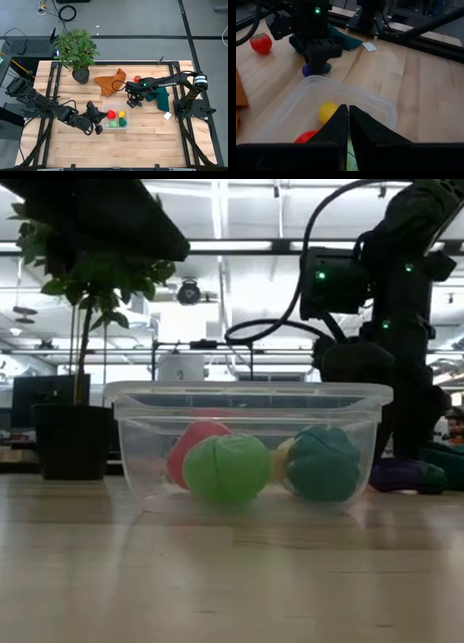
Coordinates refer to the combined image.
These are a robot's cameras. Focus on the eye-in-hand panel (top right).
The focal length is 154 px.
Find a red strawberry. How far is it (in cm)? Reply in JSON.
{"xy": [261, 42], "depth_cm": 39.9}
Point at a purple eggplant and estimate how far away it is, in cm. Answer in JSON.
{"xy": [306, 70], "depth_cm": 36.3}
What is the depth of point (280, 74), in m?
0.383
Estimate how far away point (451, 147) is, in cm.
3.4
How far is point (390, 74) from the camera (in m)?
0.422
